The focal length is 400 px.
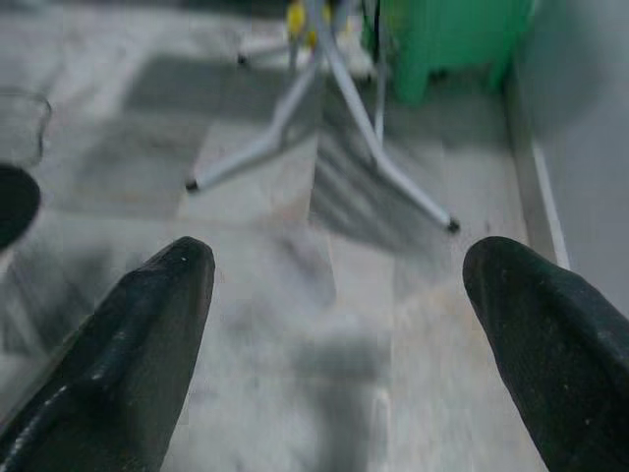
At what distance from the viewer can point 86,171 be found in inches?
37.89

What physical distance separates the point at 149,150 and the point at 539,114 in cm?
93.0

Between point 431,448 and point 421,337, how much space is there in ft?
0.610

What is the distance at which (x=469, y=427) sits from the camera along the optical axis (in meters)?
0.670

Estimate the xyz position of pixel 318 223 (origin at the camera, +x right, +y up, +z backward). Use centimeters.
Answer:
(1.3, 1.5, -88.4)

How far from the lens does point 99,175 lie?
0.954 meters

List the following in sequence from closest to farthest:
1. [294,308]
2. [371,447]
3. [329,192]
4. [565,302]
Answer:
1. [565,302]
2. [371,447]
3. [294,308]
4. [329,192]

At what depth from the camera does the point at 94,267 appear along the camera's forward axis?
32.51 inches

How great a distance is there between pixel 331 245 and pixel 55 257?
1.916ft

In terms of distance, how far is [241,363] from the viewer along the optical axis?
72.1 centimetres

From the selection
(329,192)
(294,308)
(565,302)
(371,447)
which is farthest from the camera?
(329,192)

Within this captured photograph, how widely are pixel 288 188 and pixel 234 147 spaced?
19.2 cm

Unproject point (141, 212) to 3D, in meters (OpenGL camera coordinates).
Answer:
(-0.385, 0.039, -0.894)

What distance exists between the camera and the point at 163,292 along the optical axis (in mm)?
71

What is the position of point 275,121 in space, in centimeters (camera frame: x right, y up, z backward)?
(-7.7, 22.6, -82.8)

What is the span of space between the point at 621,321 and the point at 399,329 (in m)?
0.729

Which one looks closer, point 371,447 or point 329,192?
point 371,447

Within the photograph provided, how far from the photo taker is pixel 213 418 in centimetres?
67.1

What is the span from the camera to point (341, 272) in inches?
32.37

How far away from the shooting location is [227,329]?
2.472ft

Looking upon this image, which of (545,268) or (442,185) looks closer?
(545,268)

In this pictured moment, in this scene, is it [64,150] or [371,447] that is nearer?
[371,447]

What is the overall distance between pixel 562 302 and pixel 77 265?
933mm
